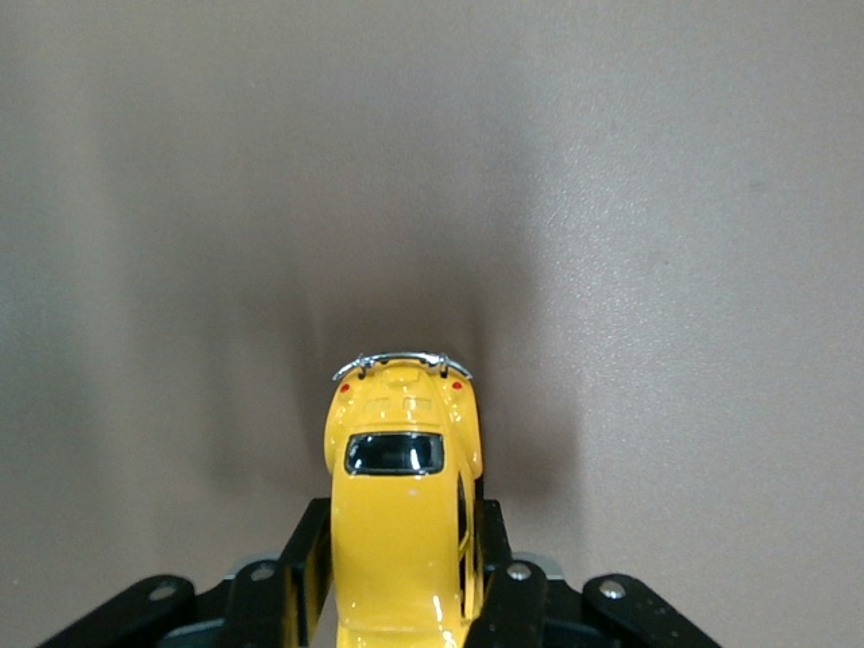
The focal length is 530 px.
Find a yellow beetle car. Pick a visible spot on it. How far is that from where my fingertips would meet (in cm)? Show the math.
Where the fingertips would meet: at (403, 527), depth ~ 16.4 cm
Yellow beetle car: at (402, 458), depth ~ 13.2 cm
Ahead = object depth - fingertip depth = 13.2 - 16.4 = -3.2 cm
Right of the fingertips ~ 0.2 cm
Down from the fingertips ~ -3.0 cm
Distance = sqrt(ahead**2 + right**2 + down**2) = sqrt((-3.2)**2 + 0.2**2 + (-3.0)**2) = 4.4 cm
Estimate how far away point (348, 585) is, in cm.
13.0
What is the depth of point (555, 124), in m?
0.142
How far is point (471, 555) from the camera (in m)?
0.138
